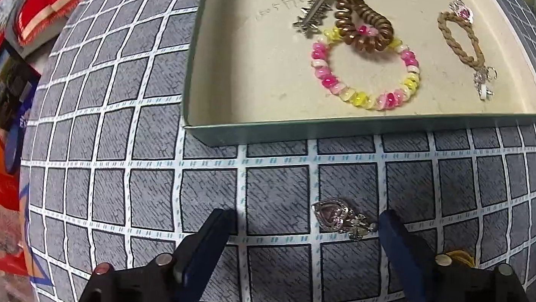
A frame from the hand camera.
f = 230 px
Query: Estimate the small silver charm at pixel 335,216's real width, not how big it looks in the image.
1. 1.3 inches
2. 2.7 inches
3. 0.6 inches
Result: 3
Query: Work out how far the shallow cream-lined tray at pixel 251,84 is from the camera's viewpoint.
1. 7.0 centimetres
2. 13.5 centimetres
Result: 2
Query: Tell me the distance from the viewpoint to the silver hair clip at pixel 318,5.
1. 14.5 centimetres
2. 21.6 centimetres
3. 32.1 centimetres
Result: 1
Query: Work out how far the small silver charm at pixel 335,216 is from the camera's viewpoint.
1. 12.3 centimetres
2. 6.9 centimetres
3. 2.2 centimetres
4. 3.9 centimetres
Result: 1
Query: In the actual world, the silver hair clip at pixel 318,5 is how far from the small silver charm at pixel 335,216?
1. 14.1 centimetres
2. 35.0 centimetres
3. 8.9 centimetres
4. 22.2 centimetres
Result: 1
